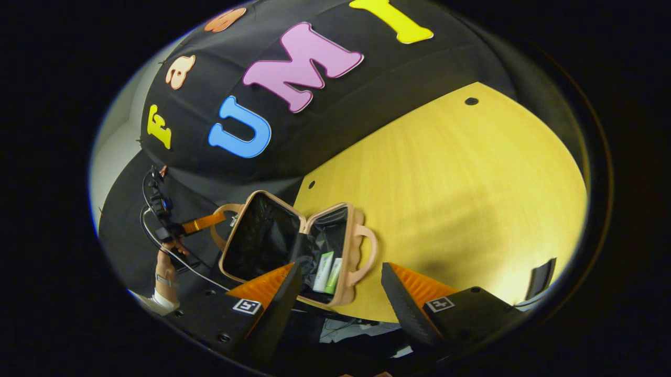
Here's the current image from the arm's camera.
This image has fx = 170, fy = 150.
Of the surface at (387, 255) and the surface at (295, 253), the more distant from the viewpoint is the surface at (295, 253).
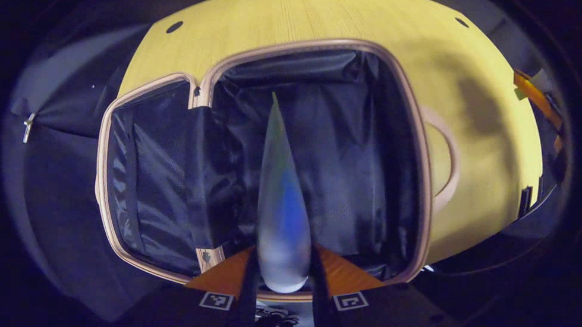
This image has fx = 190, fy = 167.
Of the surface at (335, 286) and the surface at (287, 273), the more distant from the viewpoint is the surface at (287, 273).
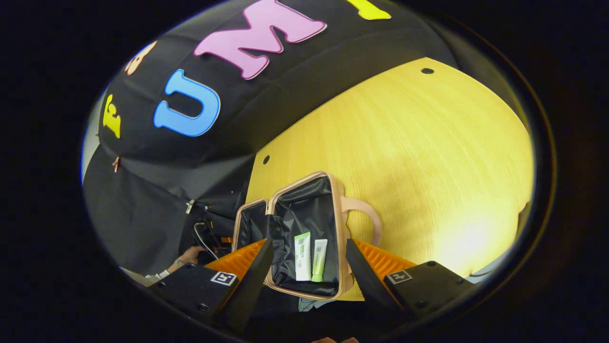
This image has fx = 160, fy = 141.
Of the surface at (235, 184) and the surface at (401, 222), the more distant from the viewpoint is the surface at (235, 184).
